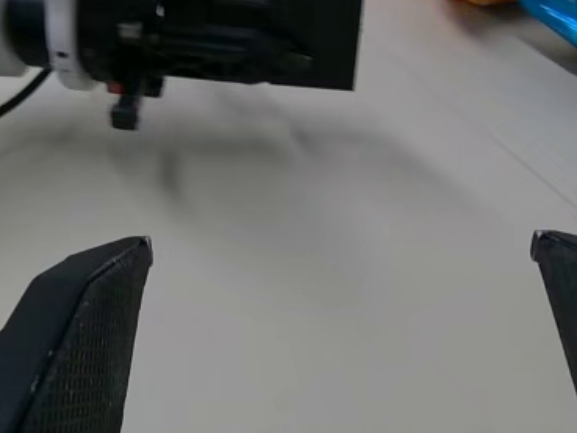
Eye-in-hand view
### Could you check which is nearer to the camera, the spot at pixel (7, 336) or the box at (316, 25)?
spot at pixel (7, 336)

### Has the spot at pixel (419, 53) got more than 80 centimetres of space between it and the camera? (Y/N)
N

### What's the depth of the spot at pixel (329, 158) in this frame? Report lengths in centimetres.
33.4

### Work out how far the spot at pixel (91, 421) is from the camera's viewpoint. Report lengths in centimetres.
7.4

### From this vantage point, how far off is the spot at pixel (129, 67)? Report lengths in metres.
0.276

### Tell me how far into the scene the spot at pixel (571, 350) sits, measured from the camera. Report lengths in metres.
0.092

